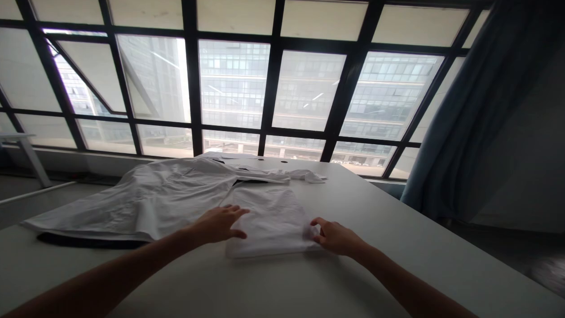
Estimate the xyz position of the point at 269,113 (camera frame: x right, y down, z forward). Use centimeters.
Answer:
(-15.8, -69.2, 164.3)

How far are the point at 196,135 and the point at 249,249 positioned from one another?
1.888 meters

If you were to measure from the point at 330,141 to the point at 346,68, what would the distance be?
1019mm

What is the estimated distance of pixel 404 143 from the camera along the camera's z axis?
1.992 m

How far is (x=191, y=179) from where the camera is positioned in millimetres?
606

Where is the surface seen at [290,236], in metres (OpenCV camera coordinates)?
(0.020, 0.263, 0.365)

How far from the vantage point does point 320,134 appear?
185.0cm

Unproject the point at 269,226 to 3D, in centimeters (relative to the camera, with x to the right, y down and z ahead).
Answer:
(-3.7, 24.6, 38.7)

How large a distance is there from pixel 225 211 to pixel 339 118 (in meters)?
1.832

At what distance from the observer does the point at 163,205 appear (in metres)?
0.408

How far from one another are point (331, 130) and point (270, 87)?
3.077ft

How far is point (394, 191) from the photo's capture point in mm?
1951

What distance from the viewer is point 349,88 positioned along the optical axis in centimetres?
166.4

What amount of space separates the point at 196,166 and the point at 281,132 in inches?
49.07

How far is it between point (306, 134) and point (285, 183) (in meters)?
1.199

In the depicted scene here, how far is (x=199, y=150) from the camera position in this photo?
182.9cm

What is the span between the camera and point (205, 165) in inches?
28.99

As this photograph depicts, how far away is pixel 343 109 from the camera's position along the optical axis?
1738 millimetres
